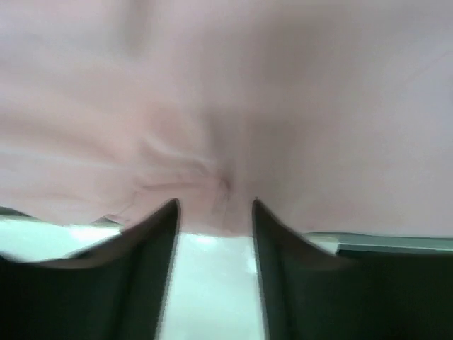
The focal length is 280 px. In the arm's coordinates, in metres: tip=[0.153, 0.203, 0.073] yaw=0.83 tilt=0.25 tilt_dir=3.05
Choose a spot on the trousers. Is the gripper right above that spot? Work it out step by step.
Trousers: pixel (283, 106)
Spot straight below the gripper: (233, 137)
Error right in the picture: about 0.032 m
Error up in the picture: about 0.027 m
Picture right, in the arm's axes = (cos(yaw), sin(yaw)) = (cos(0.83), sin(0.83)) = (0.675, 0.738)
Picture up, in the arm's axes = (-sin(yaw), cos(yaw)) = (-0.738, 0.675)
Move = error right * picture right + error up * picture up = 0.032 * (0.675, 0.738) + 0.027 * (-0.738, 0.675) = (0.002, 0.042) m
New position = tip + move = (0.153, 0.203) + (0.002, 0.042) = (0.155, 0.245) m
Length of the move = sqrt(0.002^2 + 0.042^2) = 0.042 m
Lined up (within 0.02 m)? 0.042 >= 0.02, so no
